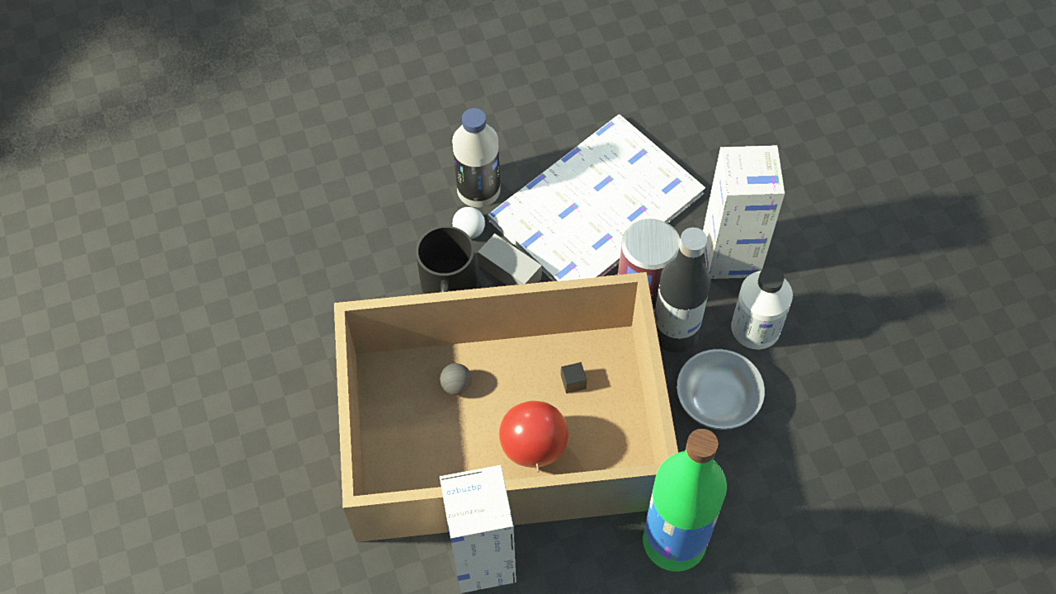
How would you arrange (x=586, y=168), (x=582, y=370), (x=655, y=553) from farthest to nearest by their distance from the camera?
(x=586, y=168)
(x=582, y=370)
(x=655, y=553)

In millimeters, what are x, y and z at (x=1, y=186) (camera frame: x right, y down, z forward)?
(-725, -152, 1817)

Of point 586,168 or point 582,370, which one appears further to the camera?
point 586,168

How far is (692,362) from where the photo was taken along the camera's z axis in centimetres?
165.1

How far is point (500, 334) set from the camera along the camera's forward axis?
1.683 meters

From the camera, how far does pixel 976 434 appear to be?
1.631 metres

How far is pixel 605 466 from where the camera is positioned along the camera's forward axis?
1.611 meters

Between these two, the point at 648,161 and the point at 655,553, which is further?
the point at 648,161

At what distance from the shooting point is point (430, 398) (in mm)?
1656

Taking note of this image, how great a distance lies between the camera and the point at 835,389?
1.662m

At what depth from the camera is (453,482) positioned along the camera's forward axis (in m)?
1.392

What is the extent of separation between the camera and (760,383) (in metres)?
1.633

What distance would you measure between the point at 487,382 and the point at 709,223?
1.156 feet

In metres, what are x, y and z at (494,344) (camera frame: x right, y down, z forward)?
(-0.043, 0.061, 1.692)

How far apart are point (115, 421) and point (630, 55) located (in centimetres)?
87.9

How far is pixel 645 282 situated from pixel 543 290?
0.409 feet

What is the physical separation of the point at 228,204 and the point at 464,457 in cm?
49.7
